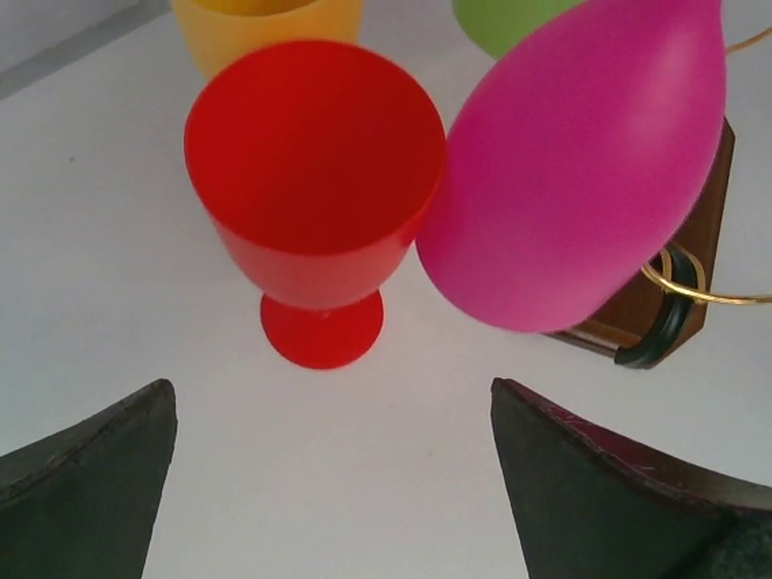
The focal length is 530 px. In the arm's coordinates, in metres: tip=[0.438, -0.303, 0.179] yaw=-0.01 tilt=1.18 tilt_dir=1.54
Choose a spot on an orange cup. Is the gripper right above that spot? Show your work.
Orange cup: pixel (222, 30)
Going straight down, the gripper lands at: (328, 445)
Gap right in the picture ≈ -0.038 m
Gap up in the picture ≈ 0.133 m
Picture right, in the arm's axes = (cos(yaw), sin(yaw)) = (cos(-0.01), sin(-0.01)) = (1.000, -0.010)
Picture up, in the arm's axes = (-sin(yaw), cos(yaw)) = (0.010, 1.000)
Move = gap right × picture right + gap up × picture up = -0.038 × (1.000, -0.010) + 0.133 × (0.010, 1.000) = (-0.037, 0.133) m
Target = tip + move = (0.438, -0.303) + (-0.037, 0.133) = (0.401, -0.170) m
Length of the move = √((-0.037)² + 0.133²) = 0.138 m
Lined up (within 0.02 m)? 0.138 ≥ 0.02, so no
